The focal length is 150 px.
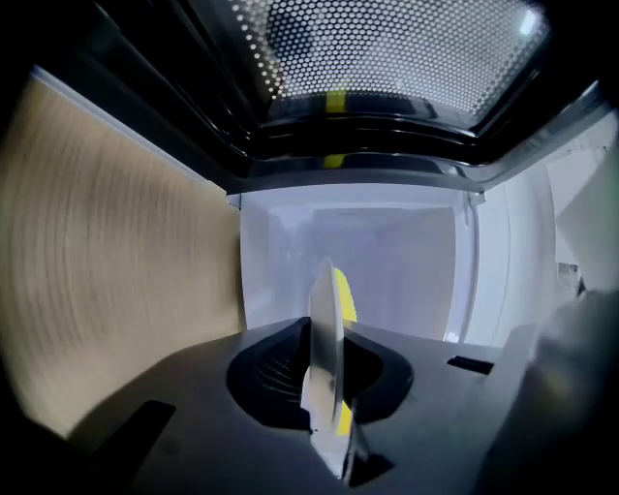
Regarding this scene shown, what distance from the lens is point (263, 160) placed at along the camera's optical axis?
2.85 inches

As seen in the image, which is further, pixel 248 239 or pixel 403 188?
pixel 248 239

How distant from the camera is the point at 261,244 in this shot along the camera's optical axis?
0.134 meters

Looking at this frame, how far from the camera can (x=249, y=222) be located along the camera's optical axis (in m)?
0.129

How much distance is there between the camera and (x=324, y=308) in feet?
0.312

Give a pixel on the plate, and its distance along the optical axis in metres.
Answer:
[326,328], 0.088 metres

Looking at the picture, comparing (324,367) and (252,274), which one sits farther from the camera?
(252,274)

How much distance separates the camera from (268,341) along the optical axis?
0.226 ft

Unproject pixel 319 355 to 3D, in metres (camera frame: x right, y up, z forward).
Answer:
(0.007, -0.077, 0.090)

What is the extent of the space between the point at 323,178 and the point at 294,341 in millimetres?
105

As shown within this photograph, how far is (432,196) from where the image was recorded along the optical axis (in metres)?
0.094

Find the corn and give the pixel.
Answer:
(344, 294)

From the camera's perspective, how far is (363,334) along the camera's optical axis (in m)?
0.073

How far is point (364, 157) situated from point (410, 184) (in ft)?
0.156

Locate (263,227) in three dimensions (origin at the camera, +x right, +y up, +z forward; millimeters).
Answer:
(-42, 19, 132)

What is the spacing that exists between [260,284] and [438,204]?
17.9cm

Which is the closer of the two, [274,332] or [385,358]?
[385,358]

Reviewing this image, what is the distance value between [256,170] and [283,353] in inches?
4.31

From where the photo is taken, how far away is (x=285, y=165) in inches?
3.06
